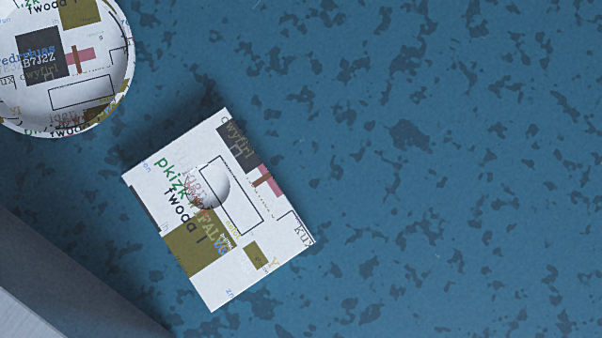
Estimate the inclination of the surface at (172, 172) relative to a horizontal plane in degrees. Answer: 0
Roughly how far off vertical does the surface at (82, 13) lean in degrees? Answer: 90
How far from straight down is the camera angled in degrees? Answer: 3
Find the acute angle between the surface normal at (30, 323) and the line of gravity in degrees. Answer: 0
